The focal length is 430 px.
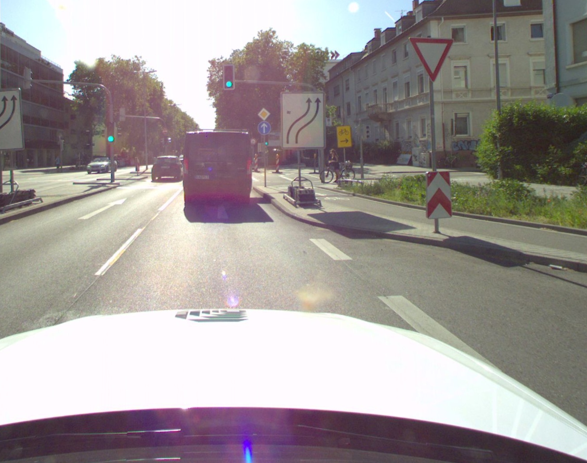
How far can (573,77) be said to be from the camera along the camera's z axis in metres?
22.7

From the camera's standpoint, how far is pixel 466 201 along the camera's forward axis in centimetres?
1133

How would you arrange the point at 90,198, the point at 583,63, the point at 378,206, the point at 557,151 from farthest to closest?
the point at 583,63
the point at 557,151
the point at 90,198
the point at 378,206

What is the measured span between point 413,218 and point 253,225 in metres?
3.57

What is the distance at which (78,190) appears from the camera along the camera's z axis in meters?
16.1

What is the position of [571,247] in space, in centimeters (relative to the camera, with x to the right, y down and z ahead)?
(384, 14, 731)

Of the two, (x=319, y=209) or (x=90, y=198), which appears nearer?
(x=319, y=209)

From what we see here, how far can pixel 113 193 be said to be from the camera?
1568cm

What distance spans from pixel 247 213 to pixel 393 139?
3559cm

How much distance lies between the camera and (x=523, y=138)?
19.0m

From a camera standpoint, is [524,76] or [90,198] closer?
[90,198]

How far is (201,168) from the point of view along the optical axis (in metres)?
11.9

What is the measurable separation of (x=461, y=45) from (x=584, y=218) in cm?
2995

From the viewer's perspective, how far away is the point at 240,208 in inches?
463

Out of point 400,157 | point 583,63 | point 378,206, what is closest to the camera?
point 378,206

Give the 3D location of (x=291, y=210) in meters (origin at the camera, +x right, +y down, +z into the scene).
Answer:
(-0.13, -0.51, 10.90)

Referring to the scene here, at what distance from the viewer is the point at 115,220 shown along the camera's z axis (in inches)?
363

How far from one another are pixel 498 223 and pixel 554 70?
723 inches

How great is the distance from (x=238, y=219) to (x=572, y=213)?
6374mm

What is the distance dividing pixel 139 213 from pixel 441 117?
3040 cm

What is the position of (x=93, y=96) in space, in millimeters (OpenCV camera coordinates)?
(-31881, -20554, 61960)

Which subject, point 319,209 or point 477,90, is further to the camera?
point 477,90

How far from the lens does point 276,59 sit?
61.5 m
